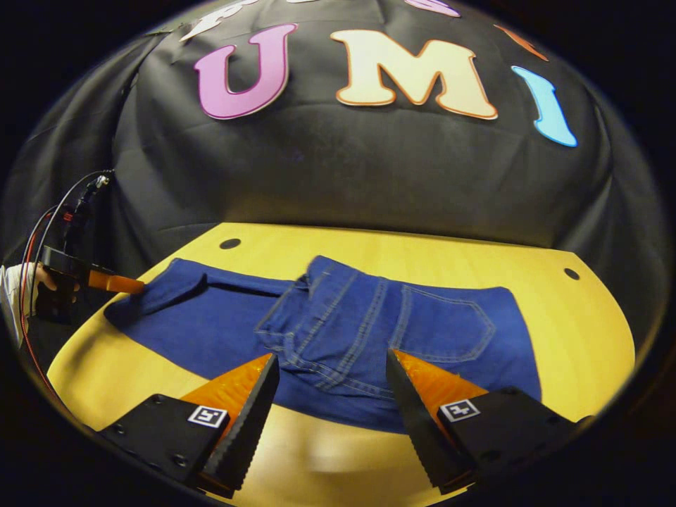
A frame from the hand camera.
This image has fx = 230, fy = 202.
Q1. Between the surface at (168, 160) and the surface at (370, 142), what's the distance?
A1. 593 mm

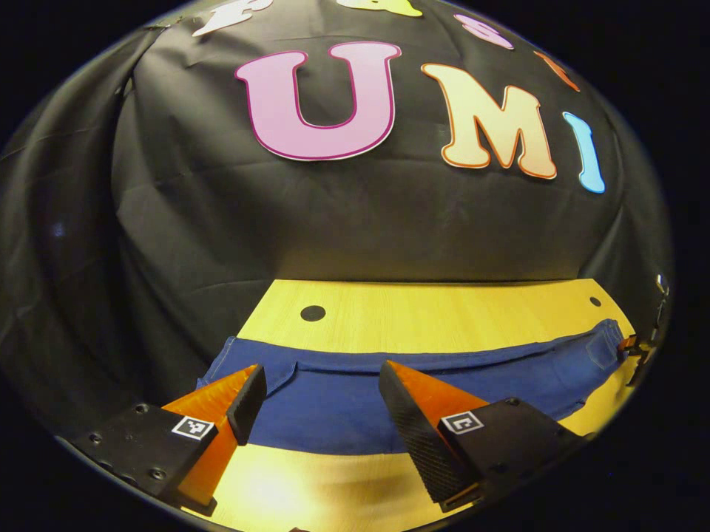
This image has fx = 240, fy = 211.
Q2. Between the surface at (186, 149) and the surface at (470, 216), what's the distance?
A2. 626 mm

